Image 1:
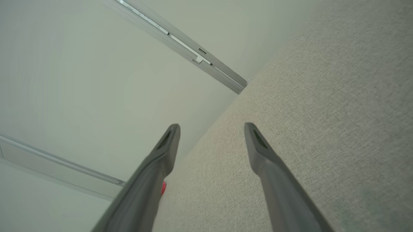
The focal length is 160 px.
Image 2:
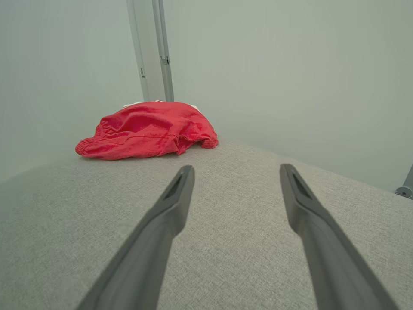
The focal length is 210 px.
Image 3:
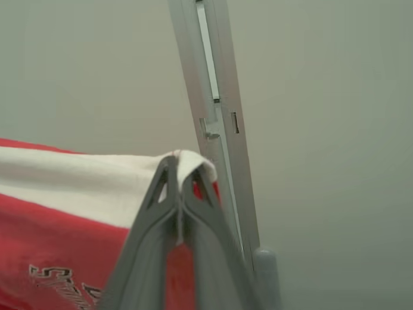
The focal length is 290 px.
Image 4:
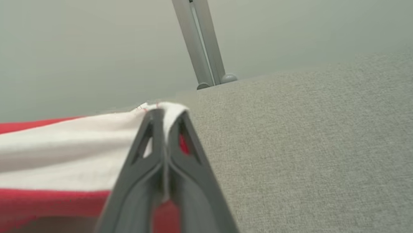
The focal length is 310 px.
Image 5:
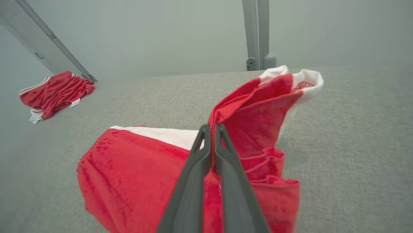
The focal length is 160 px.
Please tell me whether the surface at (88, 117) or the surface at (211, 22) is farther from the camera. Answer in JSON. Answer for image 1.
{"result": "surface at (88, 117)"}
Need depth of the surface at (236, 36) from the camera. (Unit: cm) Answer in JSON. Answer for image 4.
{"result_cm": 73.7}
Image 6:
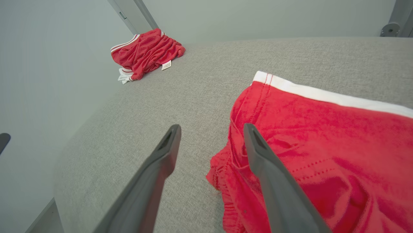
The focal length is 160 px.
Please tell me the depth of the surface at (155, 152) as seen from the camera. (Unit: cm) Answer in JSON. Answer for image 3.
{"result_cm": 50.8}
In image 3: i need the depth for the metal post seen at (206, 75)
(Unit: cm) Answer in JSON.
{"result_cm": 45.3}
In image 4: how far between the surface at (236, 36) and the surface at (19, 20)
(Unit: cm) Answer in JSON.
{"result_cm": 55.2}
